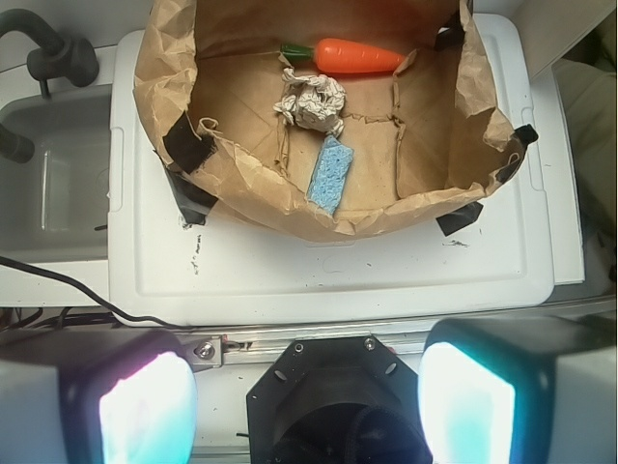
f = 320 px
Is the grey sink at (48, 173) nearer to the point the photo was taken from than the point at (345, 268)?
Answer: No
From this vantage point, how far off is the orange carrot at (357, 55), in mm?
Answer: 281 millimetres
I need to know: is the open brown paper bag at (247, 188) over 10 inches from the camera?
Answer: No
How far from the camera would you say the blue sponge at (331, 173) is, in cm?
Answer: 27.6 centimetres
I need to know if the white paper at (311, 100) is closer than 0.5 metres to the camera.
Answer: Yes
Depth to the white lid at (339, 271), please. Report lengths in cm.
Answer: 28.6 centimetres
